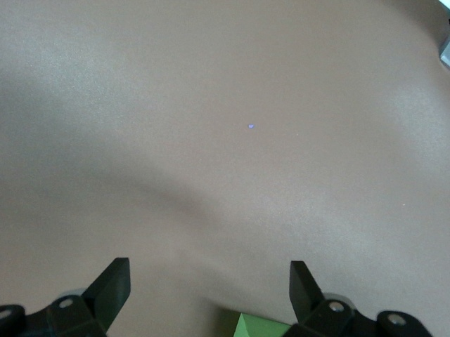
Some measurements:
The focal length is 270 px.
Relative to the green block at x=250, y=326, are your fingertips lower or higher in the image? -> higher
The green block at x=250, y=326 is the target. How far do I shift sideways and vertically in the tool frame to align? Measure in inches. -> right: 1.2 in; down: 3.1 in
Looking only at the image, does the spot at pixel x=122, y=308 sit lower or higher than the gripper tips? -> lower
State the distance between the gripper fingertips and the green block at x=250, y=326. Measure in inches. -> 4.3 in
